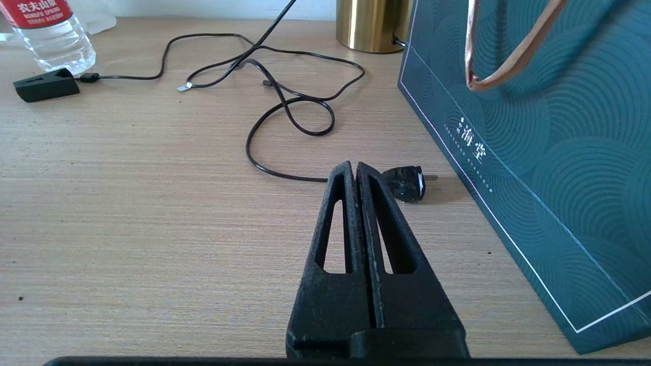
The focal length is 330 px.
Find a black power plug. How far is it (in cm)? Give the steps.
Location: (407, 183)
Endpoints: (407, 166), (416, 201)
Span in pixels = sqrt((416 - 407)**2 + (201 - 166)**2) = 36 px
True span ~ 3.0 cm
Depth = focal length * true span / span in pixels = 330 * 3.0 / 36 = 27.5 cm
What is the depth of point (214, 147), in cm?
32.2
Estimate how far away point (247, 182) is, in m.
0.291
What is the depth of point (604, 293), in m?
0.175
